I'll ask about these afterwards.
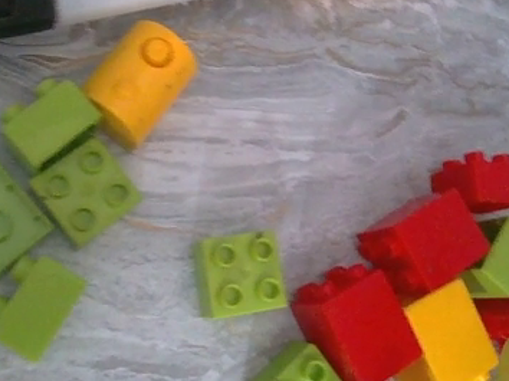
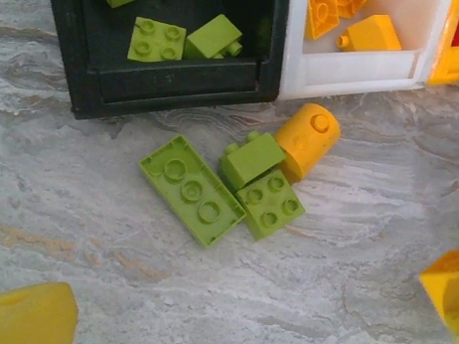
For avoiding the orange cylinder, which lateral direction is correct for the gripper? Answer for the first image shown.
right
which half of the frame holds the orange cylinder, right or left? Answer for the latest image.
right
